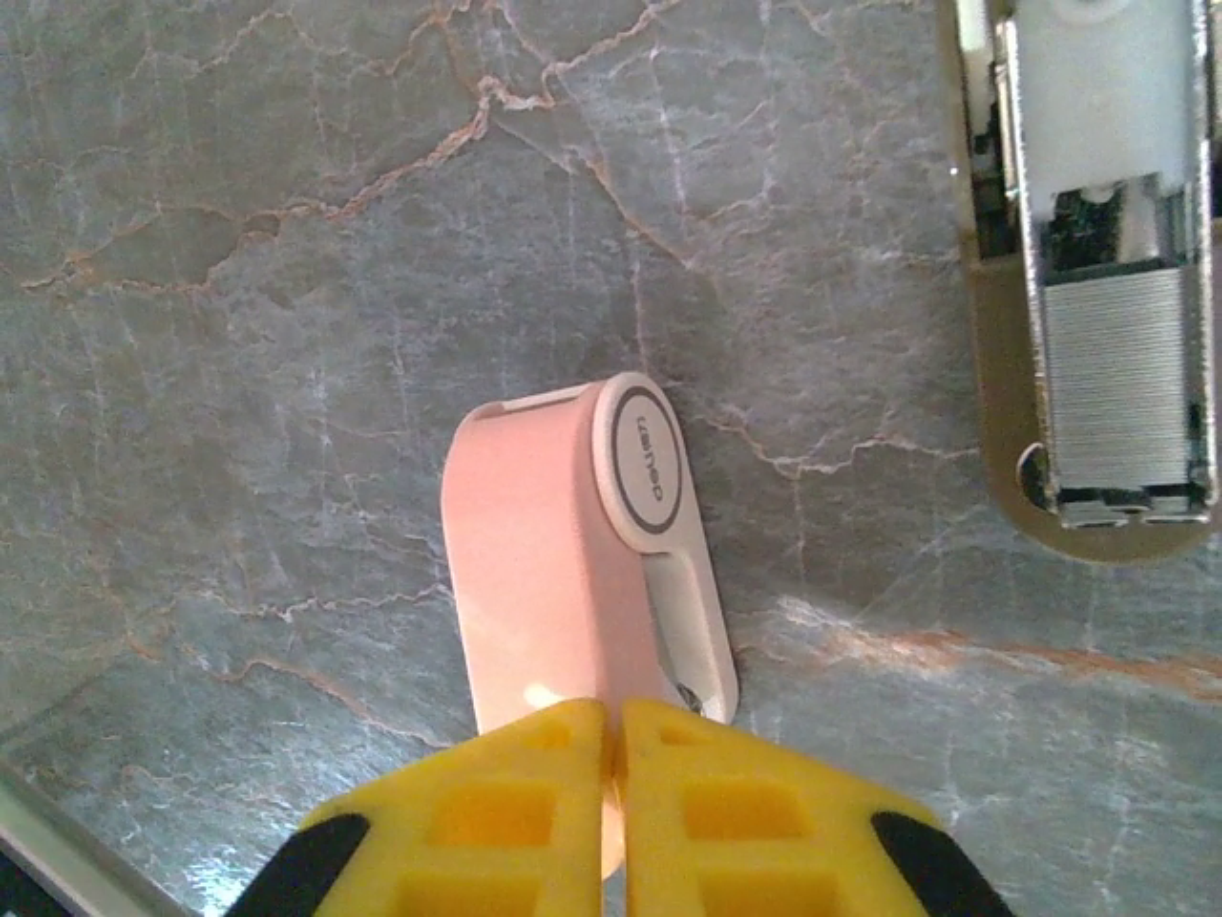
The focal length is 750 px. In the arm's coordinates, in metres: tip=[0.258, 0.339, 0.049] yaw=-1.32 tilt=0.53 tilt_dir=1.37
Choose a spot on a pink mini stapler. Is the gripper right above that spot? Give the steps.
Pink mini stapler: at (573, 554)
Spot straight below the gripper: (696, 648)
Offset right in the image ~ -0.008 m
Offset up in the image ~ 0.023 m
Image right, in the arm's axes = (cos(yaw), sin(yaw)) = (cos(-1.32), sin(-1.32)) = (0.248, -0.969)
Image up, in the arm's axes = (-sin(yaw), cos(yaw)) = (0.969, 0.248)
Move = offset right * image right + offset up * image up = -0.008 * (0.248, -0.969) + 0.023 * (0.969, 0.248) = (0.020, 0.013) m
New position = tip + move = (0.258, 0.339) + (0.020, 0.013) = (0.278, 0.352) m
Length of the move = sqrt(0.020**2 + 0.013**2) = 0.024 m
Lined up (within 0.02 m)? 0.024 >= 0.02, so no
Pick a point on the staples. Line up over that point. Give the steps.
Staples: at (1127, 383)
Spot straight below the gripper: (696, 648)
Offset right in the image ~ 0.049 m
Offset up in the image ~ 0.045 m
Image right, in the arm's axes = (cos(yaw), sin(yaw)) = (cos(-1.32), sin(-1.32)) = (0.248, -0.969)
Image up, in the arm's axes = (-sin(yaw), cos(yaw)) = (0.969, 0.248)
Move = offset right * image right + offset up * image up = 0.049 * (0.248, -0.969) + 0.045 * (0.969, 0.248) = (0.056, -0.036) m
New position = tip + move = (0.258, 0.339) + (0.056, -0.036) = (0.314, 0.303) m
Length of the move = sqrt(0.056**2 + (-0.036)**2) = 0.067 m
Lined up to begin with (within 0.02 m)? 0.067 >= 0.02, so no
